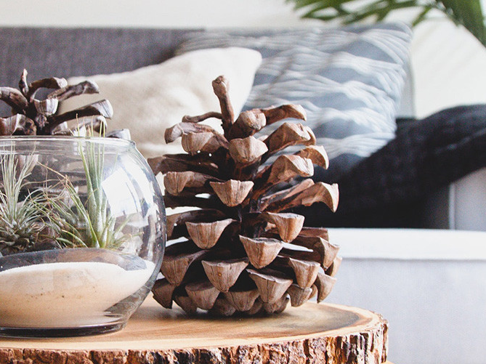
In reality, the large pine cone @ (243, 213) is 134 mm wide.
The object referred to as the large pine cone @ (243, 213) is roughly 191 mm long.
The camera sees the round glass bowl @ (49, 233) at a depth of 687 mm.
